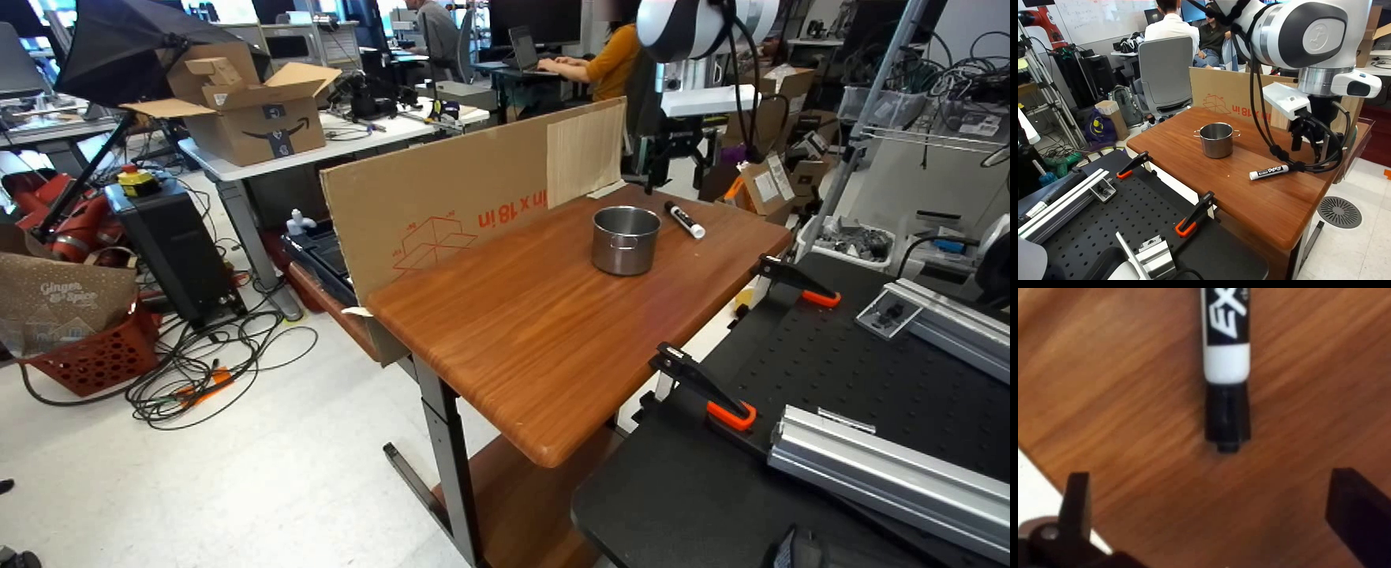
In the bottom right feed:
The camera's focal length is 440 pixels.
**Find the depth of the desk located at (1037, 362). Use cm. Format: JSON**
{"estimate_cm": 16.9}

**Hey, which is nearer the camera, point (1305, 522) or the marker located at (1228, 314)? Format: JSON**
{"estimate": "marker located at (1228, 314)"}

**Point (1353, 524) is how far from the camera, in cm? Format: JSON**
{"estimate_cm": 15.3}

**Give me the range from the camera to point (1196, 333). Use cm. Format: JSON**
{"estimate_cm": 17.2}

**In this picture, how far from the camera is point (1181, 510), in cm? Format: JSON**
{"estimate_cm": 19.0}

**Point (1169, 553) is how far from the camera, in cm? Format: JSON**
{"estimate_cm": 19.5}

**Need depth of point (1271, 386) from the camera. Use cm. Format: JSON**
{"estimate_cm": 18.0}

